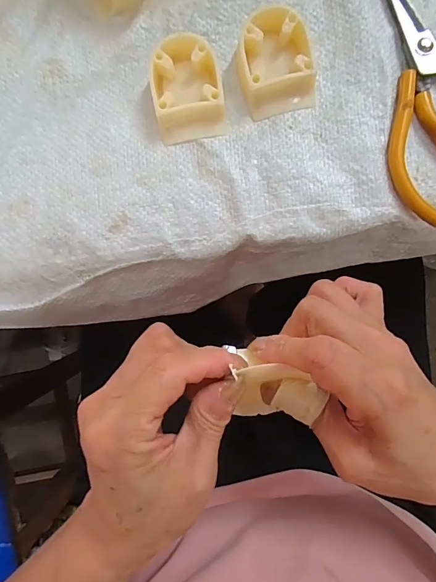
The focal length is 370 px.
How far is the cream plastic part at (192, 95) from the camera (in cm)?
24.1
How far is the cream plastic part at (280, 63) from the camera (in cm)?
23.9
